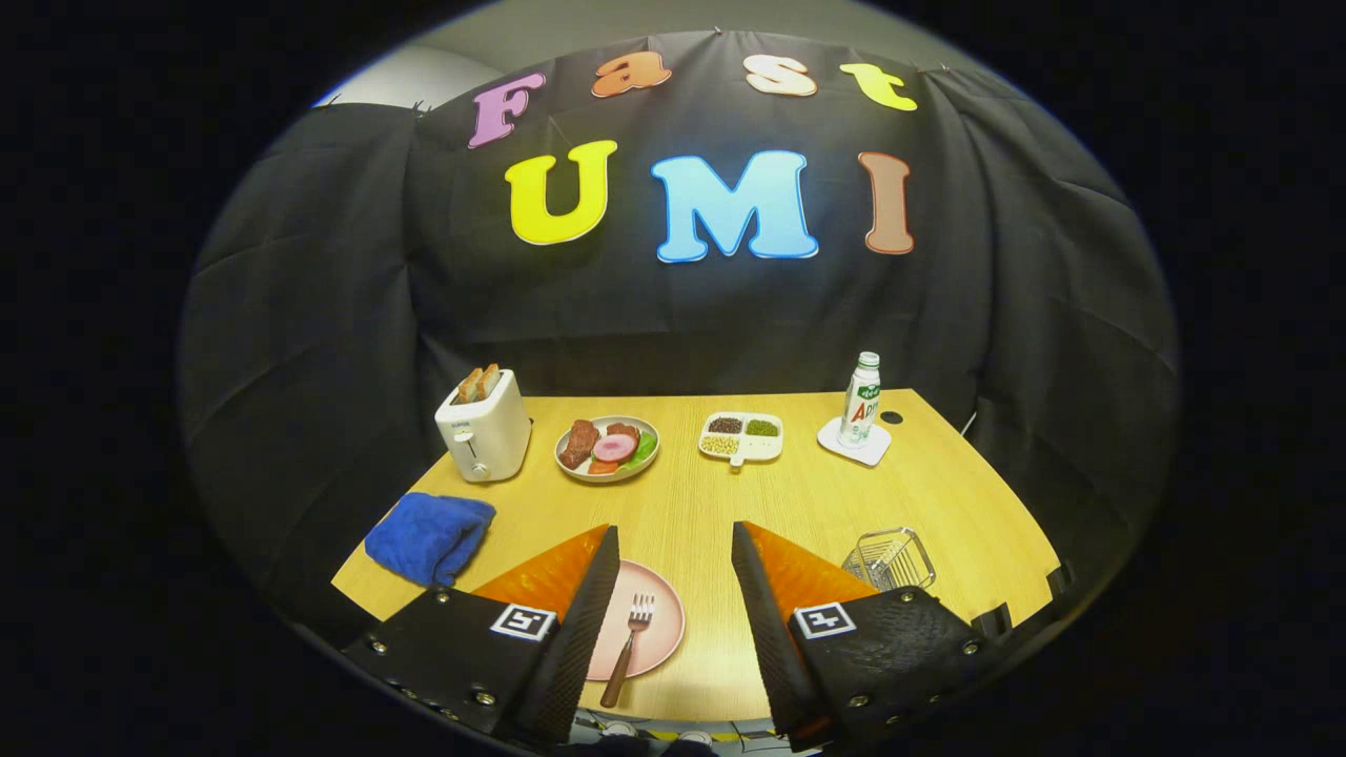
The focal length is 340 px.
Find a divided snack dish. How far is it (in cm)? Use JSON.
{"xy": [727, 443], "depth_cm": 64.7}
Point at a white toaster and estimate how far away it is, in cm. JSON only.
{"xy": [484, 427], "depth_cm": 50.8}
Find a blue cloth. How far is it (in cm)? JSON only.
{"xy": [423, 543], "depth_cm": 31.9}
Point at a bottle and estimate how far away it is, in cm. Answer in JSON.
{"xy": [862, 392], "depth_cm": 56.8}
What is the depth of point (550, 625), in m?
0.060
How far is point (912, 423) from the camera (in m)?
0.674
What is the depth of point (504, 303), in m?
0.844
